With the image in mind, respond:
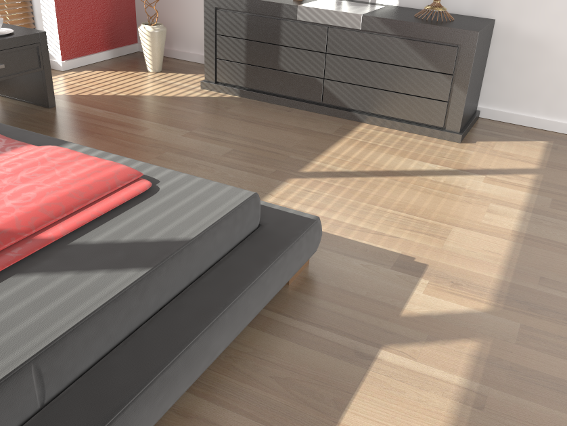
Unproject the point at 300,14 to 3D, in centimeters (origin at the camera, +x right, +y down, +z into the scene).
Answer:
(10, -115, 351)

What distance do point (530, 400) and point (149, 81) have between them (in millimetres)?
3273

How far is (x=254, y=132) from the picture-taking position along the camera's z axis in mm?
3328

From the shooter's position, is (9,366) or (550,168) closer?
(9,366)

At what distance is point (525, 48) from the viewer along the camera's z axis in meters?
3.54

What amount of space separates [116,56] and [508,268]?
3.51 meters

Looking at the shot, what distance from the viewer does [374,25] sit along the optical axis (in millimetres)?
3335

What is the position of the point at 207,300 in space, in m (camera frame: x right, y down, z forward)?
(-0.20, 0.23, 1.61)

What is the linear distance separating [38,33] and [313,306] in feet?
7.70

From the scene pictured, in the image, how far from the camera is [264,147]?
3.13 meters

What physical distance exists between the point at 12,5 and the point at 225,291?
126 inches

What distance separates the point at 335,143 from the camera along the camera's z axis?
10.6 ft

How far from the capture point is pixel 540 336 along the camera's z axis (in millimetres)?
1833

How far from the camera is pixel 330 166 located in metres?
2.95

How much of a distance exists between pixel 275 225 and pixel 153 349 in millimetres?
695

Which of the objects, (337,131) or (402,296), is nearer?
(402,296)

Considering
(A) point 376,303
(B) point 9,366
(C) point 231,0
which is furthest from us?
(C) point 231,0

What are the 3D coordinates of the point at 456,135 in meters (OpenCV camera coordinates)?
(0.97, -0.43, 3.34)

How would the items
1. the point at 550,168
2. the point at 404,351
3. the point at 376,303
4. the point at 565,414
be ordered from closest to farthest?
the point at 565,414 < the point at 404,351 < the point at 376,303 < the point at 550,168

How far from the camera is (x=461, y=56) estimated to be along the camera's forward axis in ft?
10.4

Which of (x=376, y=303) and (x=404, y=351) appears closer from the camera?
(x=404, y=351)

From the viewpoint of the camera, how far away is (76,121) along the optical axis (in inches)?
131

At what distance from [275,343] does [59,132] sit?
6.53 feet
